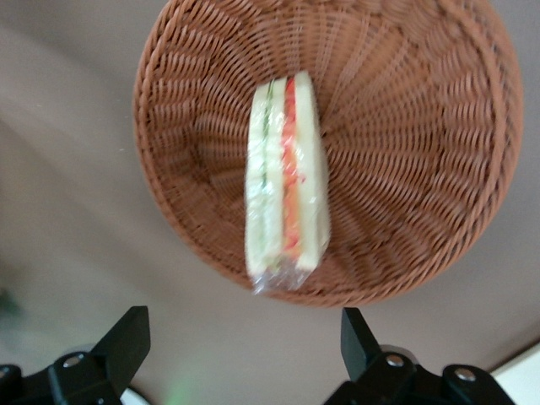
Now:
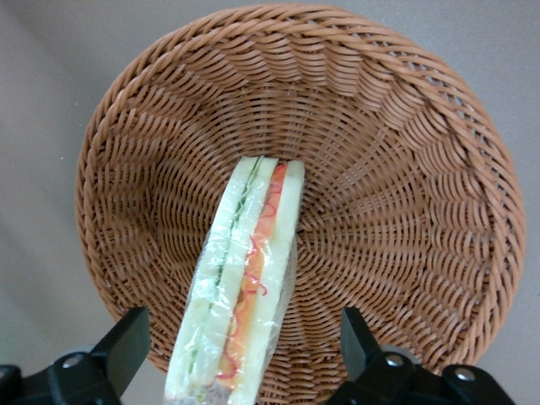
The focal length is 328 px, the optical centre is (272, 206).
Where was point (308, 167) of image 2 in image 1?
[312, 75]
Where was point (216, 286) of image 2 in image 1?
[264, 186]
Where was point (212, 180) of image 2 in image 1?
[239, 120]
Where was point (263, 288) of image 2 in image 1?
[301, 176]
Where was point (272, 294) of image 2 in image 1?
[310, 178]
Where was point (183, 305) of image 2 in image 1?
hidden
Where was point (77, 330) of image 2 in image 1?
[177, 287]
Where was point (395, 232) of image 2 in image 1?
[405, 107]
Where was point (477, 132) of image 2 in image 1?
out of view
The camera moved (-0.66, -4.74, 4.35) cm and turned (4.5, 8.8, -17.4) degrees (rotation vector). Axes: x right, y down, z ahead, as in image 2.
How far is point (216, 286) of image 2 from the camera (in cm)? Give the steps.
Match in image 1: (264, 186)
Lens distortion: small
Without the rotation = (264, 186) rotated by (-4.5, -8.8, 17.4) degrees = (216, 202)
Shift in y = 202 - 286 = -84 px
Pixels from centre = 202 - 206 = -4 px
Depth = (focal length * move down - pixels from centre * move ahead) / shift = (328 * (-4.74) - (-4) * 4.35) / (-84) = (-1554.72 - (-17.4)) / (-84) = -1537.32 / (-84) = 18.3 cm
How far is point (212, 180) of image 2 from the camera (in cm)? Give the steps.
Match in image 1: (239, 120)
Lens distortion: small
Without the rotation = (239, 120) rotated by (-4.5, -8.8, 17.4) degrees = (213, 132)
Shift in y = 132 - 180 = -48 px
Pixels from centre = 132 - 206 = -74 px
Depth = (focal length * move down - pixels from centre * move ahead) / shift = (328 * (-4.74) - (-74) * 4.35) / (-48) = (-1554.72 - (-321.9)) / (-48) = -1232.82 / (-48) = 25.7 cm
